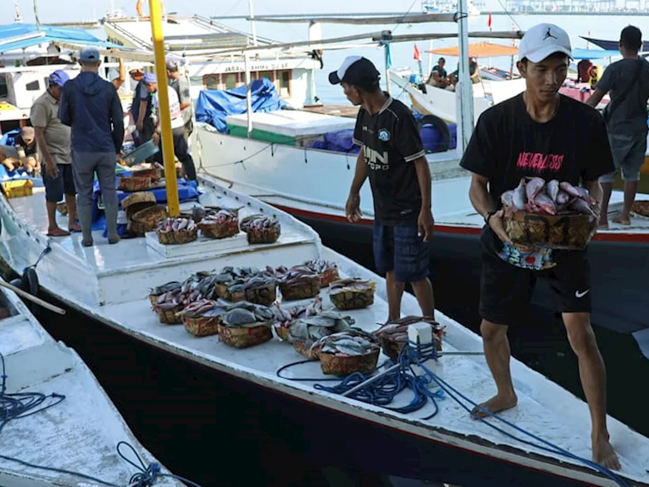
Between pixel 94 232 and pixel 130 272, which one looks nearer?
pixel 130 272

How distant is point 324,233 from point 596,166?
288 inches

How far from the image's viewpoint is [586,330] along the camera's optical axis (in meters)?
3.65

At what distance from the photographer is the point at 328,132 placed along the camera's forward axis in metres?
11.2

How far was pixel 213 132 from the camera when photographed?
43.2 feet

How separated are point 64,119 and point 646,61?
553 cm

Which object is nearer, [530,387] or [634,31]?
[530,387]

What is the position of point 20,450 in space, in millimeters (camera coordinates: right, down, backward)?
(-1638, 1115, -4185)

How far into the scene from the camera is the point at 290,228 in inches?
308

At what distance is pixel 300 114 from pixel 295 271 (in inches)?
272

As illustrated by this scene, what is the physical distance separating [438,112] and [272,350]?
1337cm

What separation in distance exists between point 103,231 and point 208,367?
10.7 feet

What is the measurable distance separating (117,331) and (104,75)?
796 centimetres

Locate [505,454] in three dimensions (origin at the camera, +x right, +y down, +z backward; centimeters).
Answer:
(93, 107, -394)

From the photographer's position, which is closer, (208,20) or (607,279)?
(607,279)

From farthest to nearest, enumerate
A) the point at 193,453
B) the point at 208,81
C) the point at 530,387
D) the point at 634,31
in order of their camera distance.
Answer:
1. the point at 208,81
2. the point at 634,31
3. the point at 193,453
4. the point at 530,387

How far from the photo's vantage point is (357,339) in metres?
5.03

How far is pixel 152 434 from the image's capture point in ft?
20.1

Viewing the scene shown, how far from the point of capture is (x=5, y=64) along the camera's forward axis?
15.3 metres

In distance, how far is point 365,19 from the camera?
354 inches

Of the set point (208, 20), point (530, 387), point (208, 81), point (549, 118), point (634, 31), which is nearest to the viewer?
point (549, 118)

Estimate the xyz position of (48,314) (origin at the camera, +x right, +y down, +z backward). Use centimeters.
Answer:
(-270, 69, -759)

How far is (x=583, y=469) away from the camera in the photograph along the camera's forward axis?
3706 millimetres
